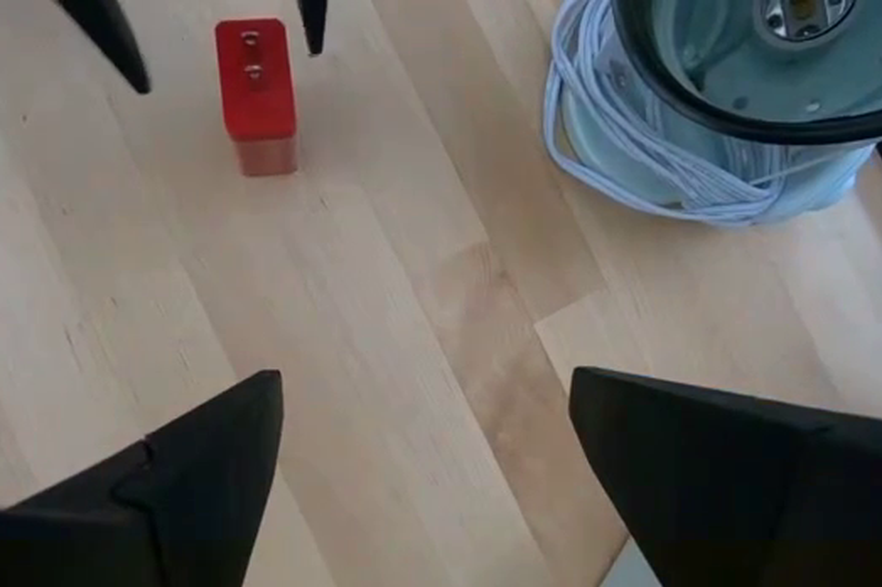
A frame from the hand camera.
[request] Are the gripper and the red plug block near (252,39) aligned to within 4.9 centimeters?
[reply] no
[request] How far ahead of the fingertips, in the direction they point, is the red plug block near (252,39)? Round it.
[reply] 0.14 meters
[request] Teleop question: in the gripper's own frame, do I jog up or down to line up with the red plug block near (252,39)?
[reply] up
